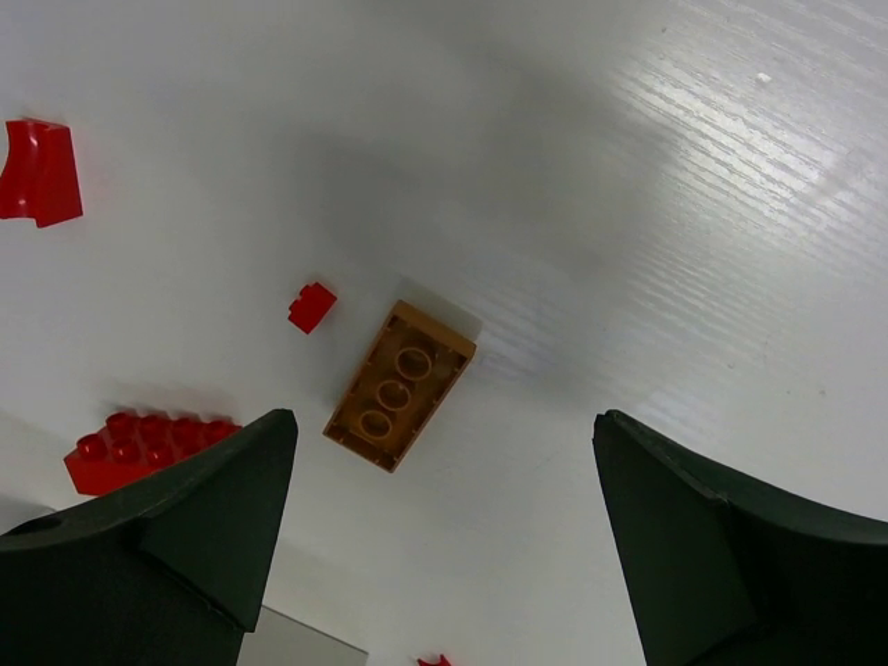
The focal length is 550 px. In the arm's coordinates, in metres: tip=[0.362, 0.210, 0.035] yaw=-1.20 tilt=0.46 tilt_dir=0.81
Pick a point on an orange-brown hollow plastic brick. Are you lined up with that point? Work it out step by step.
Orange-brown hollow plastic brick: at (418, 357)
Spot straight below the gripper: (470, 349)
Error right in the picture ~ -0.019 m
Error up in the picture ~ -0.004 m
Picture right, in the arm's axes = (cos(yaw), sin(yaw)) = (cos(-1.20), sin(-1.20)) = (0.362, -0.932)
Picture up, in the arm's axes = (-sin(yaw), cos(yaw)) = (0.932, 0.362)
Move = error right * picture right + error up * picture up = -0.019 * (0.362, -0.932) + (-0.004) * (0.932, 0.362) = (-0.011, 0.016) m
Goal = tip + move = (0.362, 0.210) + (-0.011, 0.016) = (0.351, 0.226) m
Length of the move = sqrt((-0.011)**2 + 0.016**2) = 0.019 m
Lined up (within 0.02 m)? 0.019 < 0.02, so yes
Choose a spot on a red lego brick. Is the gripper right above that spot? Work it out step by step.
Red lego brick: at (38, 181)
Spot straight below the gripper: (470, 349)
Error right in the picture ~ -0.150 m
Error up in the picture ~ 0.053 m
Picture right, in the arm's axes = (cos(yaw), sin(yaw)) = (cos(-1.20), sin(-1.20)) = (0.362, -0.932)
Picture up, in the arm's axes = (-sin(yaw), cos(yaw)) = (0.932, 0.362)
Move = error right * picture right + error up * picture up = -0.150 * (0.362, -0.932) + 0.053 * (0.932, 0.362) = (-0.005, 0.159) m
Goal = tip + move = (0.362, 0.210) + (-0.005, 0.159) = (0.357, 0.369) m
Length of the move = sqrt((-0.005)**2 + 0.159**2) = 0.159 m
Lined up (within 0.02 m)? 0.159 >= 0.02, so no
